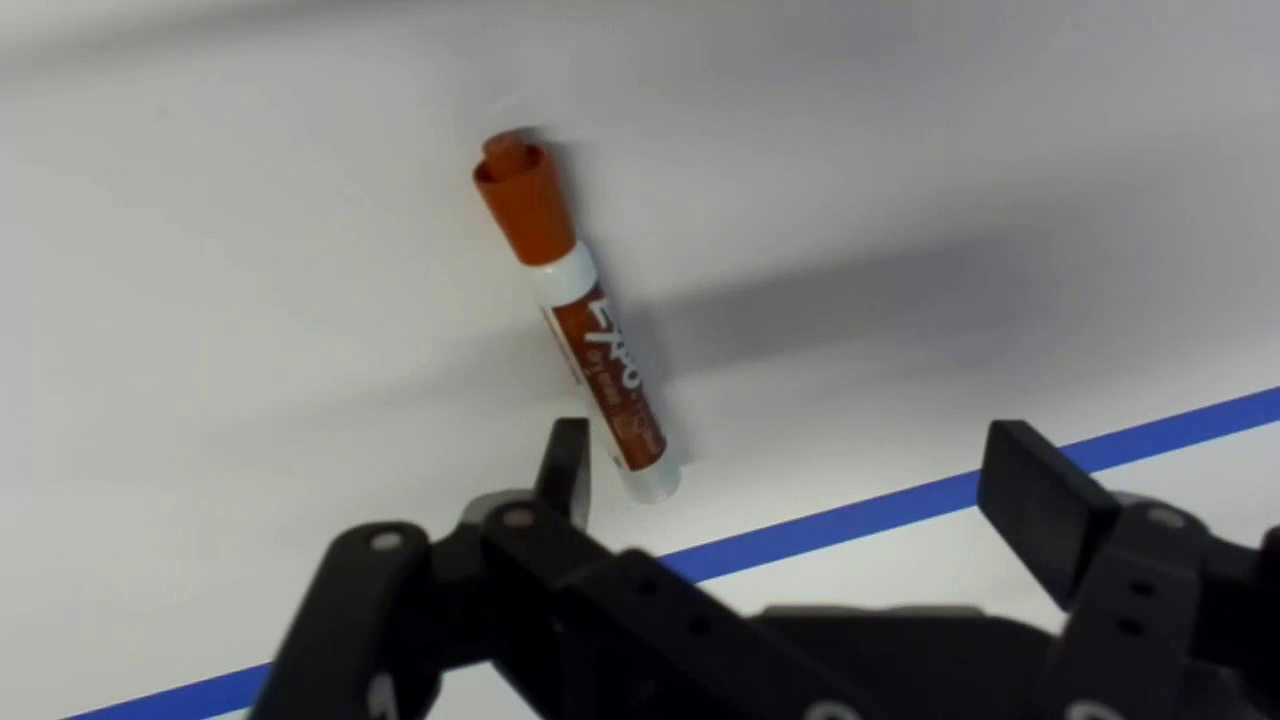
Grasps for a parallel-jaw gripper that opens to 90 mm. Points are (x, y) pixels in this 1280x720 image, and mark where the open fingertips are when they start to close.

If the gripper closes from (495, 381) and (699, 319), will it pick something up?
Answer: Yes

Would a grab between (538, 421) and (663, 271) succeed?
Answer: No

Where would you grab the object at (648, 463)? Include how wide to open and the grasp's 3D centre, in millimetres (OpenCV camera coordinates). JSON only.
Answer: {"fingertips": [[531, 373], [663, 325]], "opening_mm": 39, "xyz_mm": [-14, -4, 207]}

